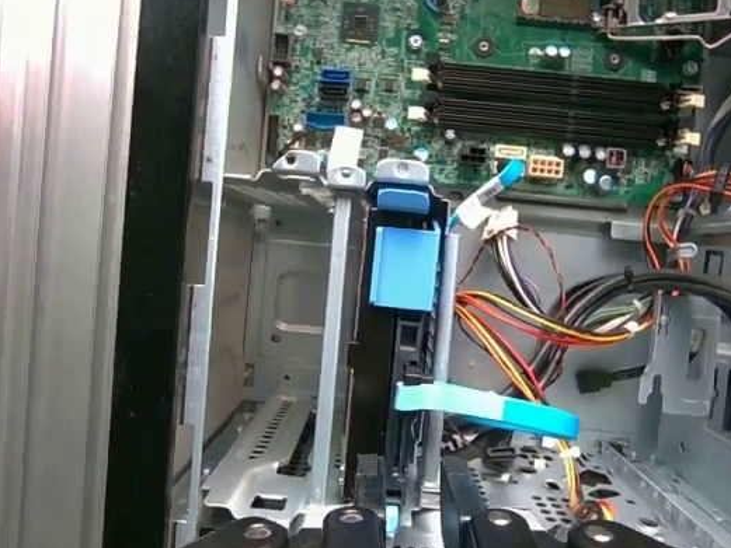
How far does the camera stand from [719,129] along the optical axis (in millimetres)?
301

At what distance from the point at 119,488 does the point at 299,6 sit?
26.5 cm

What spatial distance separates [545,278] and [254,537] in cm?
26.9

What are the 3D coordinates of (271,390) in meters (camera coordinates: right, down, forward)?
(-0.057, 0.071, 0.341)

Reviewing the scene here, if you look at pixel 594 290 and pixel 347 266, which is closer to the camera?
pixel 347 266

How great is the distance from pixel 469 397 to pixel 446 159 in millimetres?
177

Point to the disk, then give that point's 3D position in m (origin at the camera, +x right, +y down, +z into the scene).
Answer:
(404, 348), at (0.013, 0.025, 0.187)

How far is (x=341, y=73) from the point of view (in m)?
0.31

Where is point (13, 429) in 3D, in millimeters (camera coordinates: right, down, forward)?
(-222, 98, 352)

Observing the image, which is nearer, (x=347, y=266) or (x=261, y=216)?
(x=347, y=266)

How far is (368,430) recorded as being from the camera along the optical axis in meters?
0.19

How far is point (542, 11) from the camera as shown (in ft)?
1.02

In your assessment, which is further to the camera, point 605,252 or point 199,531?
point 605,252

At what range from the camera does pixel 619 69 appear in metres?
0.31

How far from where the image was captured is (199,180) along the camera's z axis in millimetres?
170

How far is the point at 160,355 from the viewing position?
168mm

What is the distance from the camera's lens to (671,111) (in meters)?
0.30

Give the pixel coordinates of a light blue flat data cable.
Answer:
(490, 409)

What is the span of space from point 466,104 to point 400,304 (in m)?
0.17
